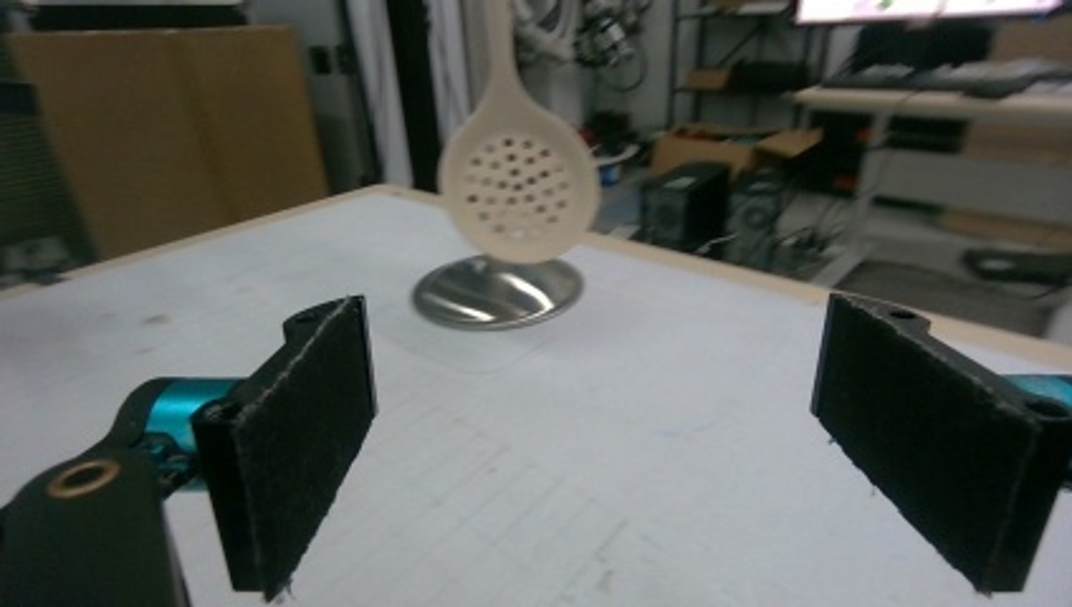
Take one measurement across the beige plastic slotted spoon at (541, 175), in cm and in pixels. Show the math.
Real size ≈ 12.3 cm
Edges: (444, 156), (598, 186)
Size in pixels = √((598 - 444)² + (186 - 156)²) = 157 px
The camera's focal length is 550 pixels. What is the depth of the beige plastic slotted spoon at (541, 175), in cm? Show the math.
Distance = focal length × real size / size in pixels = 550 × 12.3 / 157 = 43.1 cm
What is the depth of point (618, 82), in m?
3.535
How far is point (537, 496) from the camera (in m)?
0.267
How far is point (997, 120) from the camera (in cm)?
114.7
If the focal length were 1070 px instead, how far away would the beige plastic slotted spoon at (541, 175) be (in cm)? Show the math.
Distance = focal length × real size / size in pixels = 1070 × 12.3 / 157 = 83.8 cm
